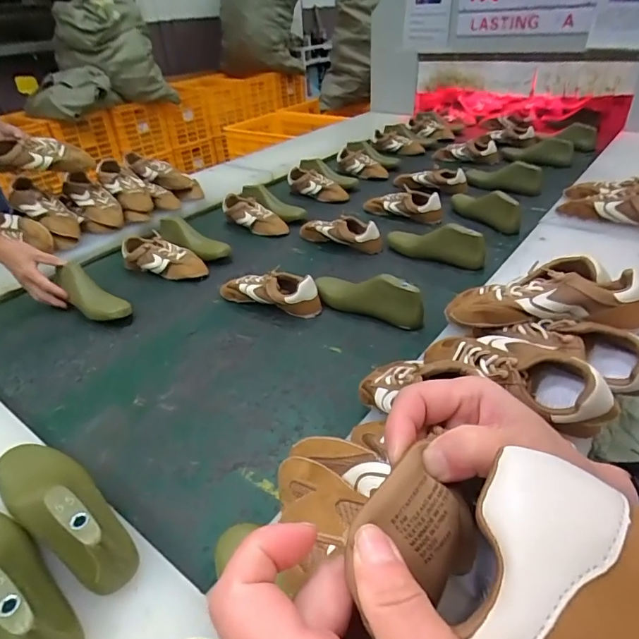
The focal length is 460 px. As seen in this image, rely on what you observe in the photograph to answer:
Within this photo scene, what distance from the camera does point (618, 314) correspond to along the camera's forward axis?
1.786 ft

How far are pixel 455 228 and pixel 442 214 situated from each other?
0.26 metres

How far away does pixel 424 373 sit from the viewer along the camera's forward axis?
1.690ft

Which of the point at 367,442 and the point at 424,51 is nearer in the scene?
the point at 367,442

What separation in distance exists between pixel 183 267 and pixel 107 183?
0.40m

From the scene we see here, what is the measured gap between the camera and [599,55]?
172.2cm

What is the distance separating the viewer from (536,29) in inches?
75.13

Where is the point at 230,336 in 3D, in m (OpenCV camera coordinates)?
(-0.160, 0.031, 0.827)

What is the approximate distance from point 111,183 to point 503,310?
1.04 meters

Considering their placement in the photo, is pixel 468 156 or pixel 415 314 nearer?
pixel 415 314

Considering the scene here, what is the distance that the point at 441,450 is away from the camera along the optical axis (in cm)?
19.5

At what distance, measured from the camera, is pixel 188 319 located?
0.88 m

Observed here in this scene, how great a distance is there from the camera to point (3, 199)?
1127 millimetres

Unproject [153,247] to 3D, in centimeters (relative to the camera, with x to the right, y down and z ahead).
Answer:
(-37.0, -16.1, 102.1)

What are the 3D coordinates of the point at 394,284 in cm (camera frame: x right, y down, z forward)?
(13.1, -6.1, 79.7)

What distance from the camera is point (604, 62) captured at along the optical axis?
1.73m

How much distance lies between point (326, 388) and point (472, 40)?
2020mm

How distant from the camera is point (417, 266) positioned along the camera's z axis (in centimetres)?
102.6

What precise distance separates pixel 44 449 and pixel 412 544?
1.690 feet

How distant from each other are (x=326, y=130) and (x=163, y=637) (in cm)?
217.3

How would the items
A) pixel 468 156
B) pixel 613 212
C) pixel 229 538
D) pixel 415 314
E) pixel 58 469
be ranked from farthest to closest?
pixel 468 156, pixel 613 212, pixel 415 314, pixel 58 469, pixel 229 538

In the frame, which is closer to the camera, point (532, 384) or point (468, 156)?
point (532, 384)

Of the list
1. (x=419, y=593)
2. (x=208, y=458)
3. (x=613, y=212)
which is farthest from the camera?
(x=613, y=212)
